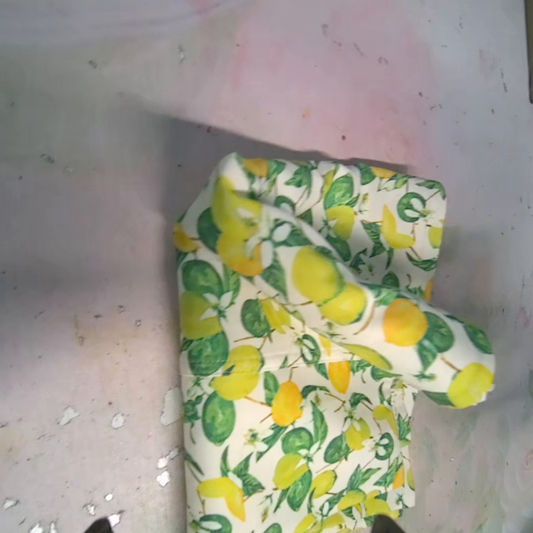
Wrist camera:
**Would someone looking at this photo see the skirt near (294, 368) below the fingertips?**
no

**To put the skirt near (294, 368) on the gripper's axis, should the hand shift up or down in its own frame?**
down

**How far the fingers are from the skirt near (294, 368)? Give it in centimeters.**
11.1

